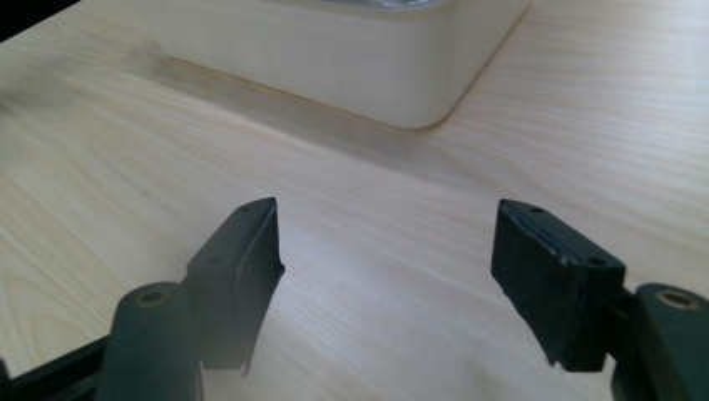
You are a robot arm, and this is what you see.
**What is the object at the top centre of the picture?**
a cream-coloured container with rounded corners

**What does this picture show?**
An open two-fingered black gripper is held over a light wood-grain surface, with part of a cream container beyond it.

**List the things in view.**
two black gripper fingers, a cream container, a light wood-grain surface

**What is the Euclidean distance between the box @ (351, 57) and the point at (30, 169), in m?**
About 0.253 m

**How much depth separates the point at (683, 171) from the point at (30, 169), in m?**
About 0.095 m

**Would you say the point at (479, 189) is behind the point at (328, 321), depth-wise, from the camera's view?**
Yes

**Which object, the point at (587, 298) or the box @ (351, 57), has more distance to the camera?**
The box @ (351, 57)

